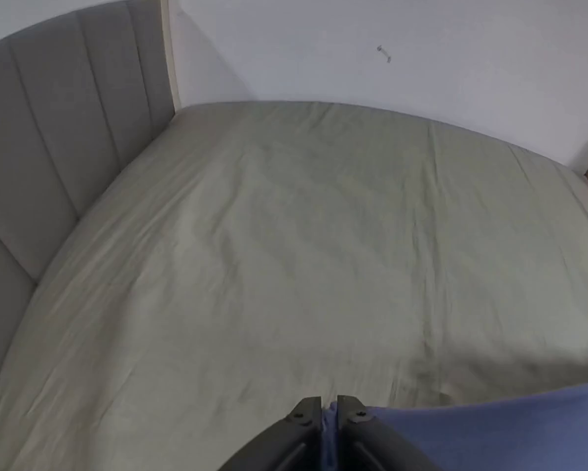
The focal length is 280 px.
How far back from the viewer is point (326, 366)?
0.240 meters

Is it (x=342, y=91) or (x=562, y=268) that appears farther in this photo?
(x=342, y=91)

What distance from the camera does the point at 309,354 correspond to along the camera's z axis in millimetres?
250

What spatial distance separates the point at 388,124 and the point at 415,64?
0.711 feet

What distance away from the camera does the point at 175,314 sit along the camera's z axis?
11.11 inches

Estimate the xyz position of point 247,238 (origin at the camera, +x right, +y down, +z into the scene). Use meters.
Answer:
(-0.059, 0.003, 0.360)

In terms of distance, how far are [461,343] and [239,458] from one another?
0.918ft

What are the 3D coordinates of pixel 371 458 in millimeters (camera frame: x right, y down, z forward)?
(20, 59, 57)

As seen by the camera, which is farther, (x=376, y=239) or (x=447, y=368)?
(x=376, y=239)

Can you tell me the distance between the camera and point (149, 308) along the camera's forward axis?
28.7 cm

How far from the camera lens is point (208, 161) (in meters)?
0.508

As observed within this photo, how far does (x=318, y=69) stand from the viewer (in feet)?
2.296

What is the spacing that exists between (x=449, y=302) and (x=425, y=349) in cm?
7.4

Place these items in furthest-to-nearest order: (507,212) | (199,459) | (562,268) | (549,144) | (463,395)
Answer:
(549,144)
(507,212)
(562,268)
(463,395)
(199,459)

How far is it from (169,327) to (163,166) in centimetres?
35.7

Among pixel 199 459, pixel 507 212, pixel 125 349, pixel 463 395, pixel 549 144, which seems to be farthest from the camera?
pixel 549 144

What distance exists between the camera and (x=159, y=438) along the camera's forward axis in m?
0.190

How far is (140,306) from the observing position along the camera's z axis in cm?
28.9

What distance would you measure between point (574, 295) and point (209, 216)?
58.7 cm

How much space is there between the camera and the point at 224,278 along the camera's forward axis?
31.5 centimetres

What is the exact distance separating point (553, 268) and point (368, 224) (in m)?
0.332

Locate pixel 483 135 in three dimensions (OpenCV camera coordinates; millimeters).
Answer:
(567, -339, 710)

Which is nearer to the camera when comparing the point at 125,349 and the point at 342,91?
the point at 125,349
